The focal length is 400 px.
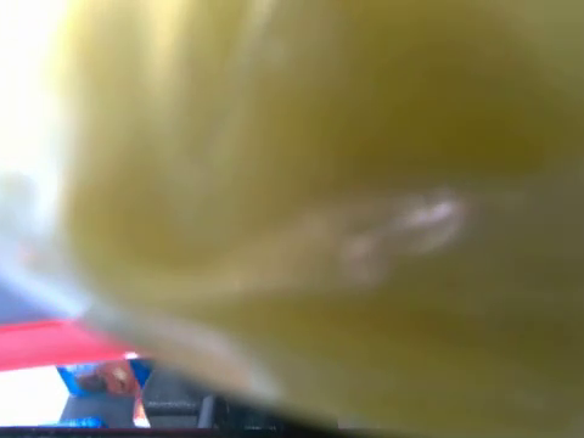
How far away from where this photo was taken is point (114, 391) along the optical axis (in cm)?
65.3

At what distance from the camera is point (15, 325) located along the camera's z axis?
1.013 feet

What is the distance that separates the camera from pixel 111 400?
66.0 centimetres

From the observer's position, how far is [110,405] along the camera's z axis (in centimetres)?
65.3
